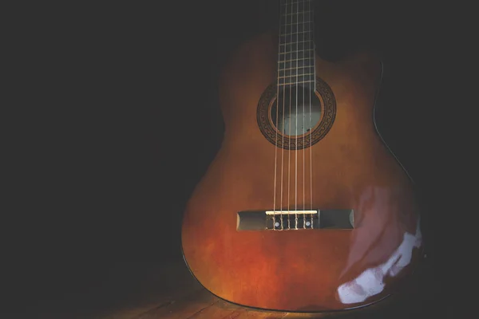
Which one is closer up, the spot at pixel (81, 5) or the guitar soundhole seen at (296, 115)?
Answer:
the guitar soundhole seen at (296, 115)
Of the two, the guitar body seen at (330, 183) and the spot at pixel (183, 147), which one is farther back?
Answer:
the spot at pixel (183, 147)
Tell me the distance from the viewpoint to the fret seen at (296, 63).
Answer:
roughly 102.3 cm
Is the guitar bridge seen at (295, 220) less than 70 cm away from where the picture was taken? True or false?
Answer:
false
